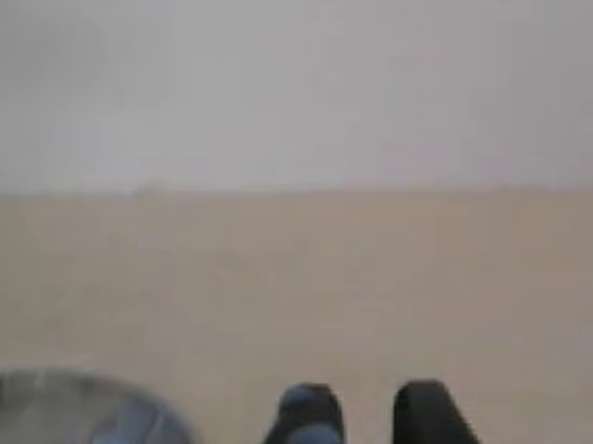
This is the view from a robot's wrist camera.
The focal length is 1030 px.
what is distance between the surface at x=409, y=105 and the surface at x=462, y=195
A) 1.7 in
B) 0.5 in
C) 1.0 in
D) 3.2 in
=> D
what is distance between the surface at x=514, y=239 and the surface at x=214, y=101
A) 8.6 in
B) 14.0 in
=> A
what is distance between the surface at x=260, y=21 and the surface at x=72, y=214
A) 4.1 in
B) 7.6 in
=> B
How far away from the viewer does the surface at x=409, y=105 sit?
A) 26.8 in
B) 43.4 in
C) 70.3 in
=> A
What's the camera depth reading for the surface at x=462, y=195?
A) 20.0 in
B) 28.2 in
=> B
